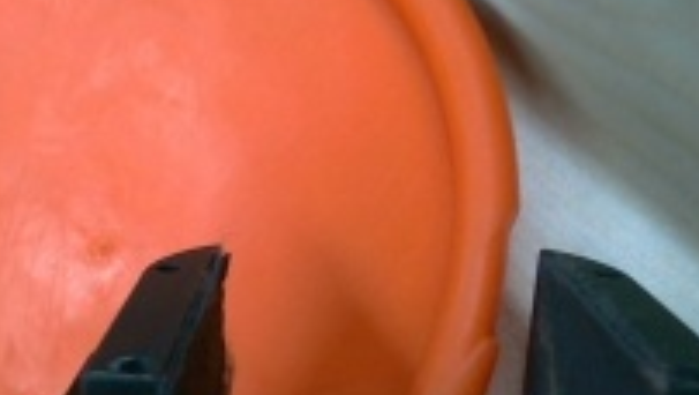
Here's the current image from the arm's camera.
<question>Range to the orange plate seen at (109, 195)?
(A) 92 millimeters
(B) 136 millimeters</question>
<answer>B</answer>
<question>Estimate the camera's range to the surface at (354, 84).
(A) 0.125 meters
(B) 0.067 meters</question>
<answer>A</answer>
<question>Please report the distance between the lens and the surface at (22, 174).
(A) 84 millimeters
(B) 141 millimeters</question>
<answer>B</answer>
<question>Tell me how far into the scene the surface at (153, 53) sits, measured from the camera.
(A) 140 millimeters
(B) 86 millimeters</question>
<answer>A</answer>
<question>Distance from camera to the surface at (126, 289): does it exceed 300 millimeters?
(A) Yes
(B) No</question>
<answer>B</answer>
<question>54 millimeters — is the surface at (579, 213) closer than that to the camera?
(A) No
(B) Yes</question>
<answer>A</answer>
